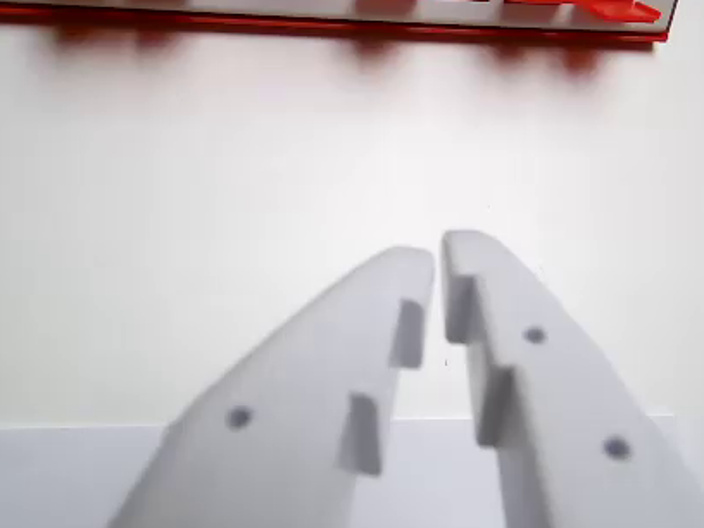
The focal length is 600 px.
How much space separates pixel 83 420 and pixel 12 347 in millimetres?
36

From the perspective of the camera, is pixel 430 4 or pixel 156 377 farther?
pixel 430 4

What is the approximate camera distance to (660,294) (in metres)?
0.236

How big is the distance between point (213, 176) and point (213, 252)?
0.102ft

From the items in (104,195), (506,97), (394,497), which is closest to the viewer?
(394,497)

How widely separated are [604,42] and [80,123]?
0.231 metres

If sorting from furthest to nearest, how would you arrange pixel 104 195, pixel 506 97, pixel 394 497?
pixel 506 97, pixel 104 195, pixel 394 497

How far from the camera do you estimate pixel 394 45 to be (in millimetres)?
256

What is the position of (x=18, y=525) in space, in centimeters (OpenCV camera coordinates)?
(-10.3, 8.0, 20.0)

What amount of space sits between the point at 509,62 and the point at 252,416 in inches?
9.22

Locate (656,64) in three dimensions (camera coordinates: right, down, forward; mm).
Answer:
(140, -92, 263)

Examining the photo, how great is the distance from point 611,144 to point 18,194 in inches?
9.48

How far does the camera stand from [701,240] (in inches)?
9.58

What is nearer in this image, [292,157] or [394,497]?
[394,497]

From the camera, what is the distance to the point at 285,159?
0.788 ft

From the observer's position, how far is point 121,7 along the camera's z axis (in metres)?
0.244

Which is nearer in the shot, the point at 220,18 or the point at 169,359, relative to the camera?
the point at 169,359

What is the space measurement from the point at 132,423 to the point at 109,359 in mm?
23

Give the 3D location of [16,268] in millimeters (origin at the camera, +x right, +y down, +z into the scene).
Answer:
(-121, 1, 223)

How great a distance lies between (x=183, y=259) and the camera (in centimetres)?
22.8

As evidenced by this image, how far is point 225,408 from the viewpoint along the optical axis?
0.217ft

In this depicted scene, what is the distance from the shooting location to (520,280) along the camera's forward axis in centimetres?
8.7

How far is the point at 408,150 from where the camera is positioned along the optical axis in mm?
245
